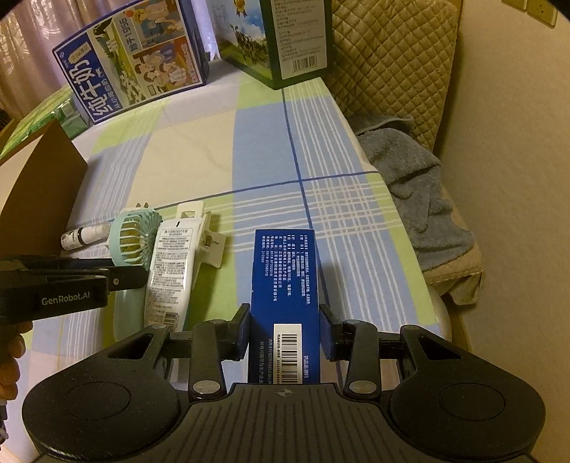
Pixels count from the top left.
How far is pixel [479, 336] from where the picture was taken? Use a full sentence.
The distance between the camera and pixel [479, 336] comes out to 0.702 m.
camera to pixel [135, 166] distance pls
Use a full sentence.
From where the picture was taken, pixel [135, 166] is about 0.341 m away.
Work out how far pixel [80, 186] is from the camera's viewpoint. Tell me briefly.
From the lens, pixel [80, 186] is about 0.340 m away.
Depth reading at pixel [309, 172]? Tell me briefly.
Pixel [309, 172] lies at roughly 0.295 m from the camera.
